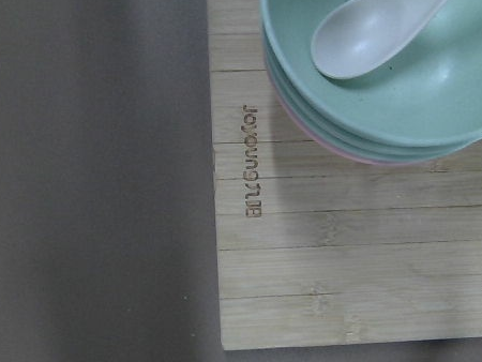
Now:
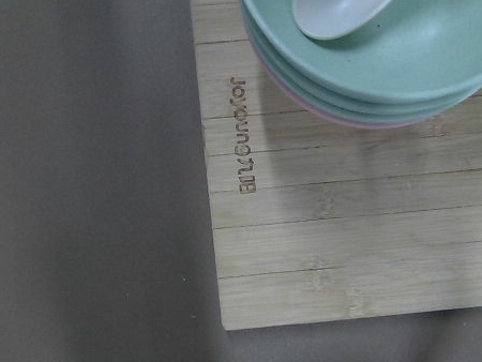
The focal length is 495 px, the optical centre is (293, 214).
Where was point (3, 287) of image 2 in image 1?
[5, 297]
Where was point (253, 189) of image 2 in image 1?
[259, 213]
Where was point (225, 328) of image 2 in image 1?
[224, 348]
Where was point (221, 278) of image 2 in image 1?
[223, 299]
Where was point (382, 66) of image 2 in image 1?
[393, 107]
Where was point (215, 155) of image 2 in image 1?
[224, 179]
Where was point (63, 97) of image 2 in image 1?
[78, 114]
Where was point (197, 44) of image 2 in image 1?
[212, 71]
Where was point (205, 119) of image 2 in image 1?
[216, 144]
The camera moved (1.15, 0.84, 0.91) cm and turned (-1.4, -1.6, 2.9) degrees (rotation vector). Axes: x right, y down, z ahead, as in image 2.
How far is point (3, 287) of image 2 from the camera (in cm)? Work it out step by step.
Same point in image 1: (5, 297)
Lens distortion: small
Without the rotation = (5, 297) rotated by (1.4, 1.6, -2.9) degrees = (28, 297)
Disparity in x = 28 - 3 = 25 px
Pixels from centre = 28 - 293 = -265 px
Depth = (focal length · move right - pixels from centre · move ahead) / disparity = (495 · 1.15 - (-265) · 0.91) / 25 = (569.25 - (-241.15)) / 25 = 810.4 / 25 = 32.4 cm
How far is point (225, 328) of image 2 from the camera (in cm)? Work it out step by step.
Same point in image 1: (224, 348)
Lens distortion: small
Without the rotation = (224, 348) rotated by (1.4, 1.6, -2.9) degrees = (245, 338)
Disparity in x = 245 - 225 = 20 px
Pixels from centre = 245 - 293 = -48 px
Depth = (focal length · move right - pixels from centre · move ahead) / disparity = (495 · 1.15 - (-48) · 0.91) / 20 = (569.25 - (-43.68)) / 20 = 612.93 / 20 = 30.6 cm
